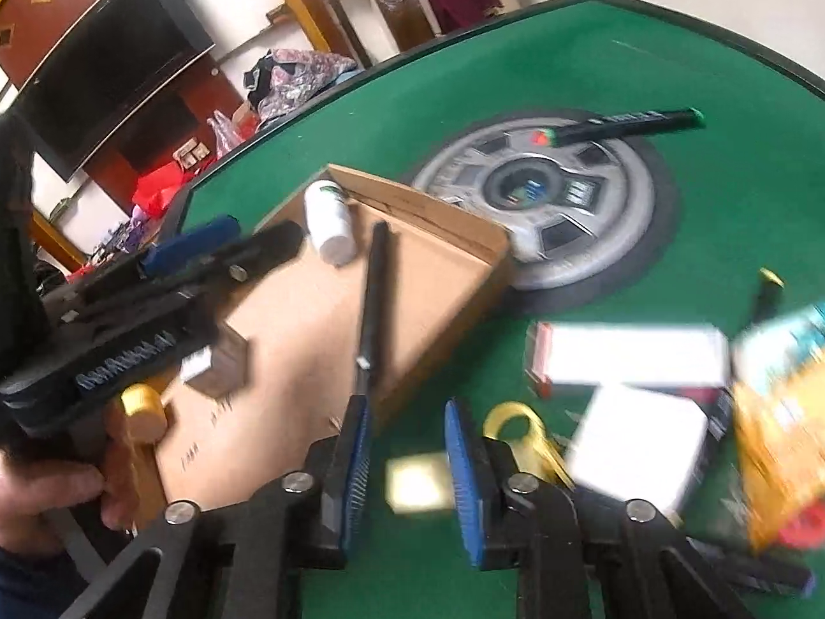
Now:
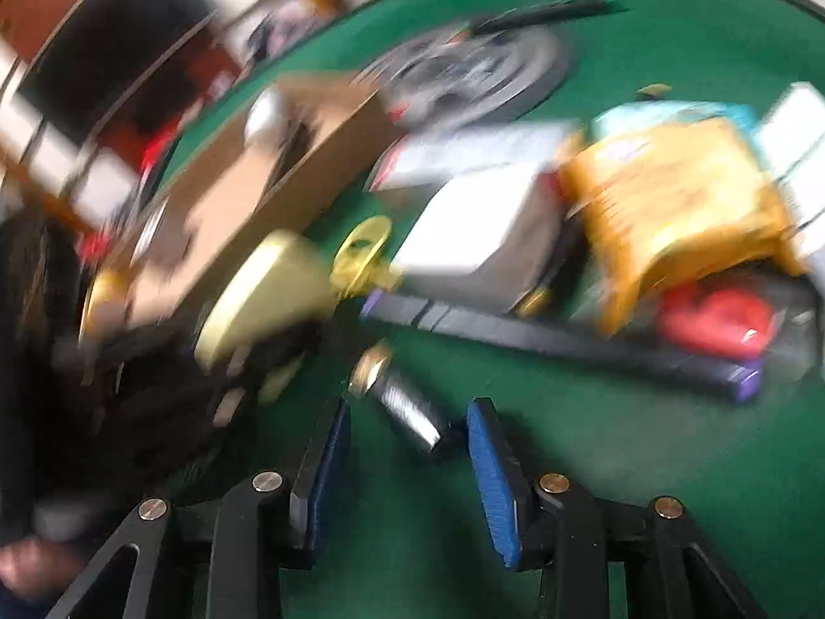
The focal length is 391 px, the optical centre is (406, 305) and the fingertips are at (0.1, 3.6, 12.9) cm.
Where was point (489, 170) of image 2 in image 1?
[660, 392]
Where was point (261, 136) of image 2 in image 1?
[326, 246]
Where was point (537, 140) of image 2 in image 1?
[693, 353]
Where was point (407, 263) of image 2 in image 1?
[578, 477]
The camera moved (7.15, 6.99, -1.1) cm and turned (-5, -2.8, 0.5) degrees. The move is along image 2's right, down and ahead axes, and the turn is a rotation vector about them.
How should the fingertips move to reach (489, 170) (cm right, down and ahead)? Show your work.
Same point in image 1: (660, 392)
Lens distortion: too large to triangulate
Depth ≈ 13.9 cm
Right of the camera ≈ 3.1 cm
Down from the camera ≈ -5.1 cm
From the fingertips = (right, down, depth) - fingertips = (3.1, -5.1, 13.9) - (0.1, 3.6, 12.9) = (3.0, -8.7, 1.0) cm
Between the fingers? no
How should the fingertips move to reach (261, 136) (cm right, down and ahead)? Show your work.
Same point in image 1: (326, 246)
Lens distortion: too large to triangulate
Depth ≈ 27.9 cm
Right of the camera ≈ -11.7 cm
Down from the camera ≈ -13.6 cm
From the fingertips = (right, down, depth) - fingertips = (-11.7, -13.6, 27.9) - (0.1, 3.6, 12.9) = (-11.8, -17.2, 15.0) cm
Between the fingers? no
